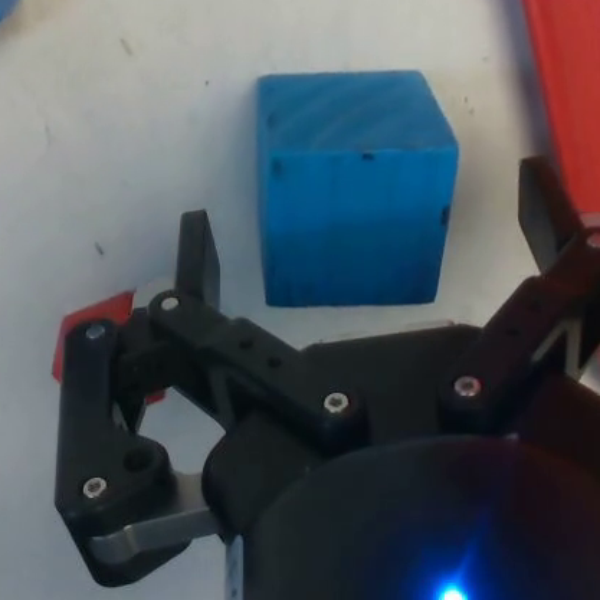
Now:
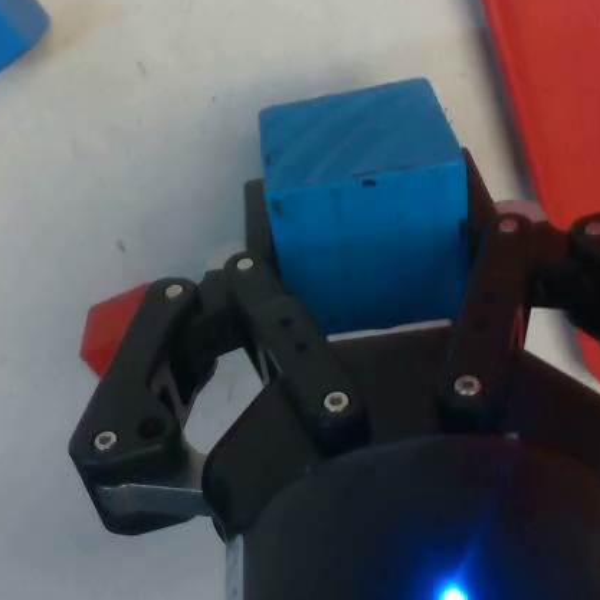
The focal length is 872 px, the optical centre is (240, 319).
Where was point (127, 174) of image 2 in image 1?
[108, 168]
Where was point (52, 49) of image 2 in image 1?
[23, 24]
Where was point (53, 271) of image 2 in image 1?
[23, 276]
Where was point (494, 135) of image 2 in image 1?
[518, 128]
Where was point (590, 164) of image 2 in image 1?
out of view
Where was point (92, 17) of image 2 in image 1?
out of view
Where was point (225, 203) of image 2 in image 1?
[217, 202]
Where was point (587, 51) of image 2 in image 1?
out of view
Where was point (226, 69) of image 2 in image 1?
[223, 50]
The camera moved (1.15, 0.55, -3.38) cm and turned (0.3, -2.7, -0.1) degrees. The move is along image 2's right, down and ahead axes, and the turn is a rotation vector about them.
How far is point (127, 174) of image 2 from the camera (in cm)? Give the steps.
Match in image 1: (108, 168)
Lens distortion: small
Corrected for the turn = (108, 168) rotated by (-0.3, 2.7, 0.1) degrees = (150, 173)
Shift in x = 150 − 127 = 23 px
Pixels from centre = 150 − 240 = -90 px
Depth = (focal length × move right − pixels from centre × move ahead) / shift = (872 × 1.15 − (-90) × (-3.38)) / 23 = (1002.8 − 304.2) / 23 = 698.6 / 23 = 30.4 cm
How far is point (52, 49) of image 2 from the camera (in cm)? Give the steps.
Match in image 1: (23, 24)
Lens distortion: small
Corrected for the turn = (23, 24) rotated by (-0.3, 2.7, 0.1) degrees = (67, 32)
Shift in y = 32 − 49 = -17 px
Pixels from centre = 32 − 319 = -287 px
Depth = (focal length × move down − pixels from centre × move ahead) / shift = (872 × 0.55 − (-287) × (-3.38)) / (-17) = (479.6 − 970.06) / (-17) = -490.46 / (-17) = 28.9 cm
